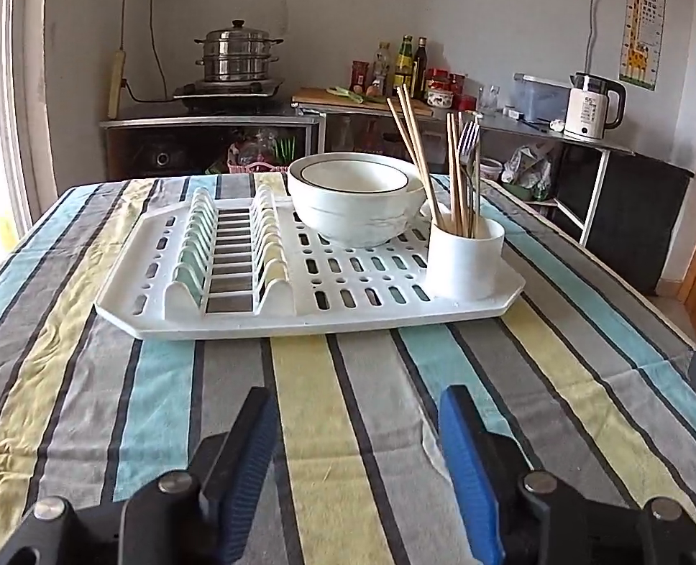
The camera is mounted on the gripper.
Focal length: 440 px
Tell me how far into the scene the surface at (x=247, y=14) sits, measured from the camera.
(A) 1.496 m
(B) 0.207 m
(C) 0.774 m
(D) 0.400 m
(A) 1.496 m
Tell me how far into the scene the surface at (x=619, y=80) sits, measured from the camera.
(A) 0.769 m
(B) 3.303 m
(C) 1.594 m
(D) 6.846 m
(C) 1.594 m
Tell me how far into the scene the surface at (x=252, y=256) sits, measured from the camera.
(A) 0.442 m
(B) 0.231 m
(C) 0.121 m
(A) 0.442 m
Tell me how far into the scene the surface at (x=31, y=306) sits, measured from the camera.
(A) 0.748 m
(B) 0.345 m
(B) 0.345 m
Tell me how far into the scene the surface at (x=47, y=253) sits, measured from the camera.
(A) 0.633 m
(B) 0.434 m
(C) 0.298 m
(B) 0.434 m
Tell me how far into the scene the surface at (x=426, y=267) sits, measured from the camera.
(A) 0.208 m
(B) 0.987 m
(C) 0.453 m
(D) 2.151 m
(C) 0.453 m
